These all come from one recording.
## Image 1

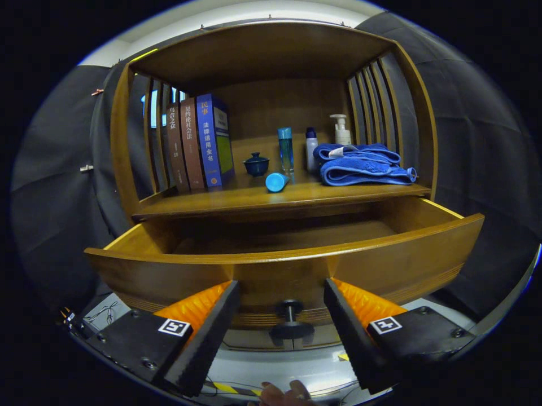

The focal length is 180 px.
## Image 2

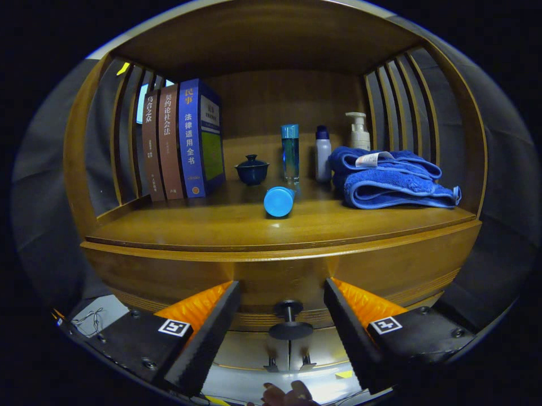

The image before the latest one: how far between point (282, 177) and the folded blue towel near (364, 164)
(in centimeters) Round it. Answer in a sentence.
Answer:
The straight-line distance between point (282, 177) and the folded blue towel near (364, 164) is 14 cm.
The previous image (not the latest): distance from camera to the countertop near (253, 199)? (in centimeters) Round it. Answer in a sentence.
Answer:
The countertop near (253, 199) has a depth from the camera of 28 cm.
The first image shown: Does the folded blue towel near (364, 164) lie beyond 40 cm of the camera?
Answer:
No
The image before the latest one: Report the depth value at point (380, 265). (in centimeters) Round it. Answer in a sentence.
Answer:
The estimated depth of point (380, 265) from the camera is 13 cm.
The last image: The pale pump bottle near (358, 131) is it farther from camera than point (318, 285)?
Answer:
Yes
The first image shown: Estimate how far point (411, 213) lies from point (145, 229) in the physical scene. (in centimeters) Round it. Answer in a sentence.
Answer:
In the real scene, point (145, 229) and point (411, 213) are separated by 47 cm, point to point.
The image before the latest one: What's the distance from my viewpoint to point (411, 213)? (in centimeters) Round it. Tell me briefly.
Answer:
The picture puts point (411, 213) at a depth of 26 cm.
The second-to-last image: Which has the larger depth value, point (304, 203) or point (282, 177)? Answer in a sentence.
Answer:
Seen from the camera, of point (304, 203) and point (282, 177) the further one is point (282, 177).
